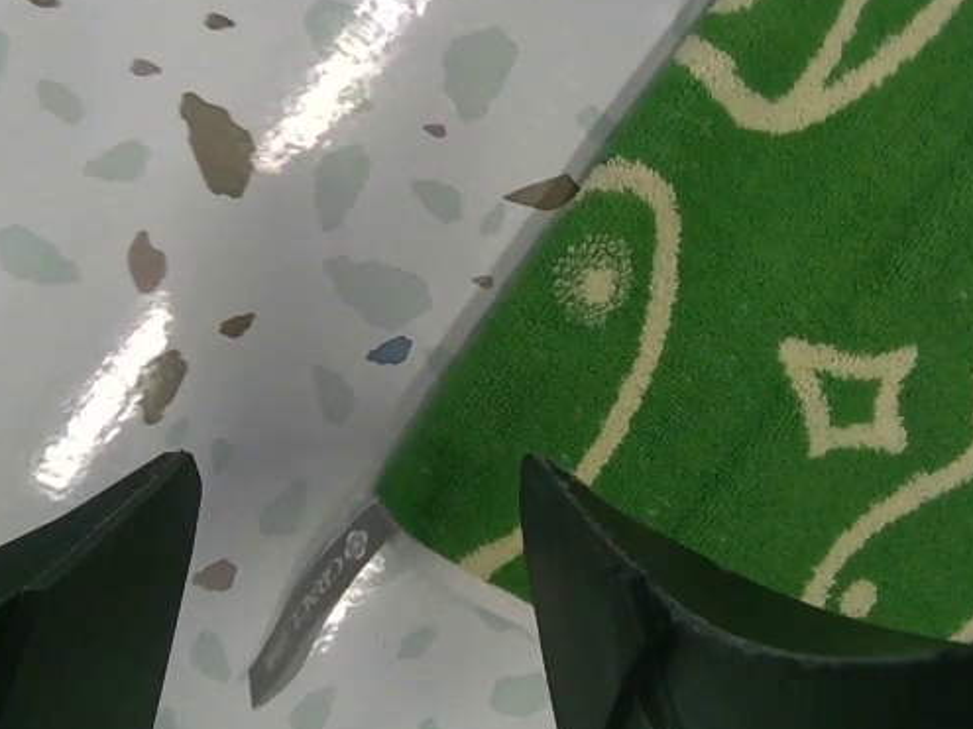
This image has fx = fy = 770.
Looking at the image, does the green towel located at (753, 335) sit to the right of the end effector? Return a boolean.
True
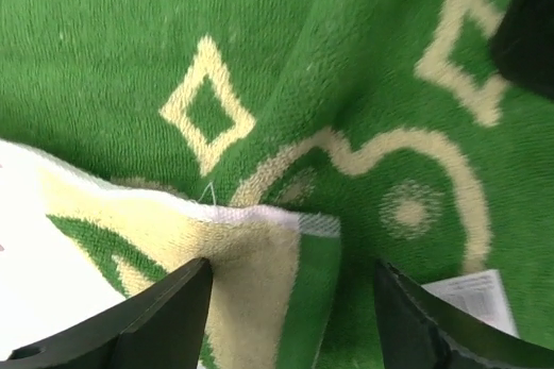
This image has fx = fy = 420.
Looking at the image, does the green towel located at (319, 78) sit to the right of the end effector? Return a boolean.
True
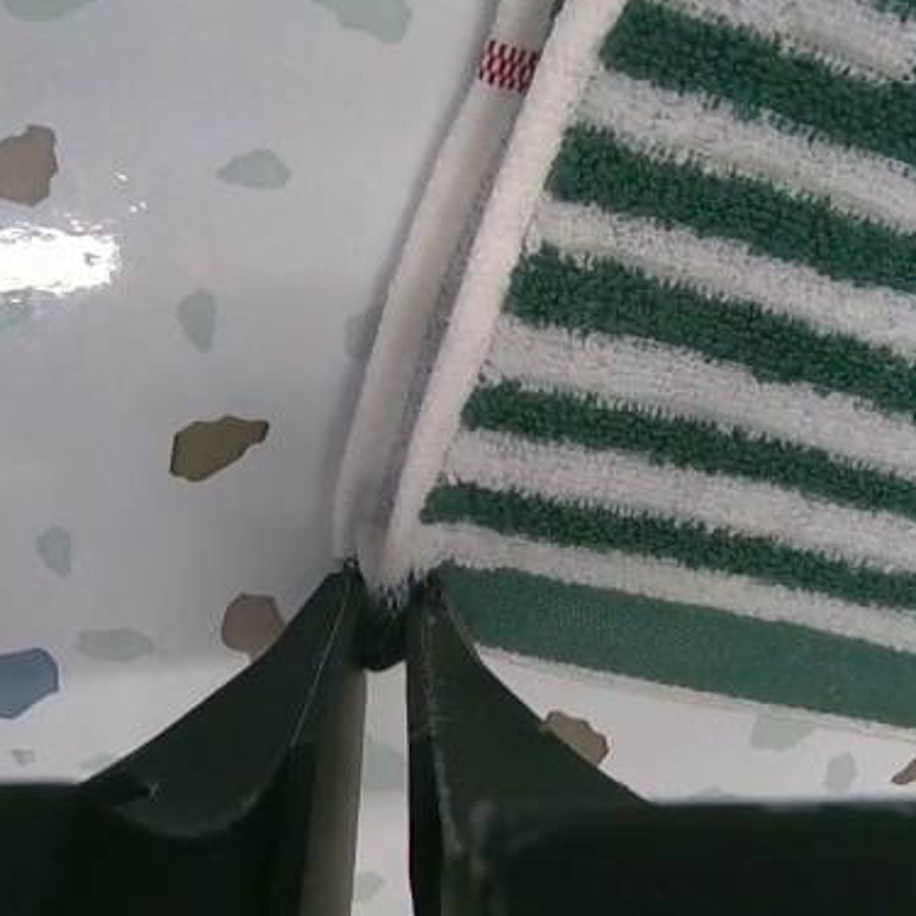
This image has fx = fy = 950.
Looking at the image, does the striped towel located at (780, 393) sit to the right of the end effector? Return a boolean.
True
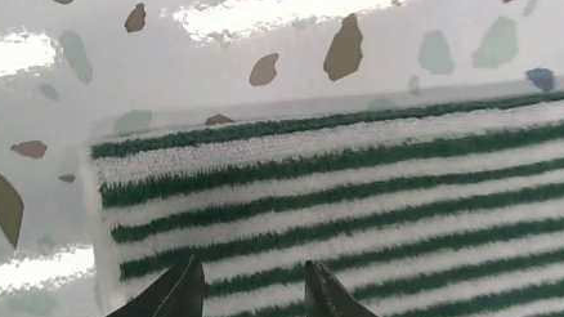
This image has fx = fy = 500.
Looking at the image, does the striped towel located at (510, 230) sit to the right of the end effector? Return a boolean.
True
